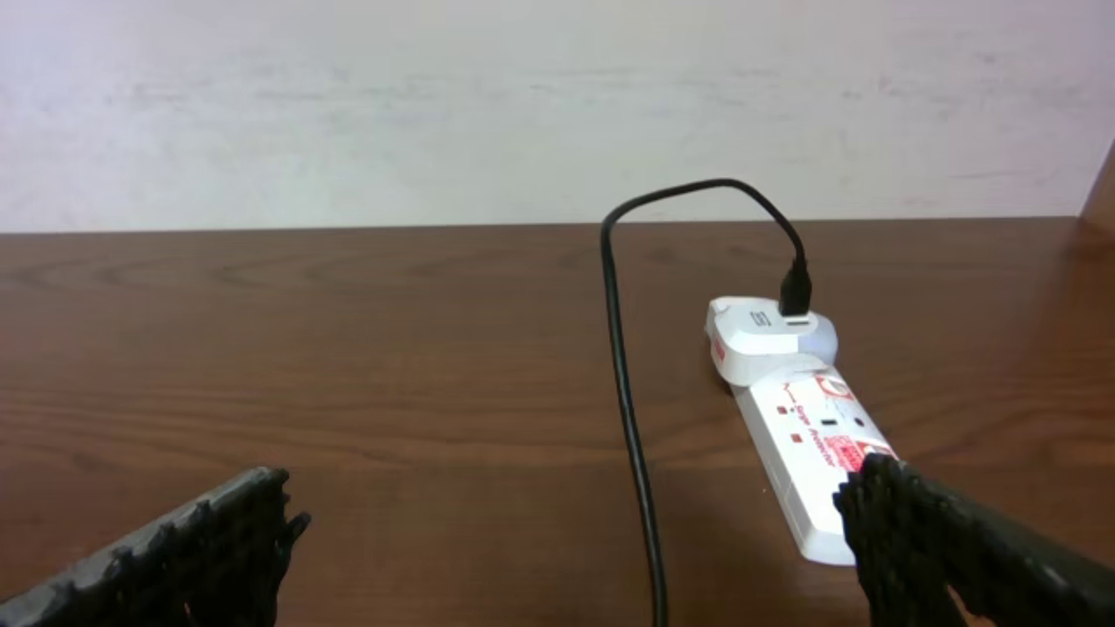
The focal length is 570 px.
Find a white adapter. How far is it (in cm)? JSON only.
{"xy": [814, 434], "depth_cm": 30.0}
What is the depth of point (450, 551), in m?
0.274
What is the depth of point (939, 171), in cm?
58.7
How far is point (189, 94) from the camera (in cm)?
54.8
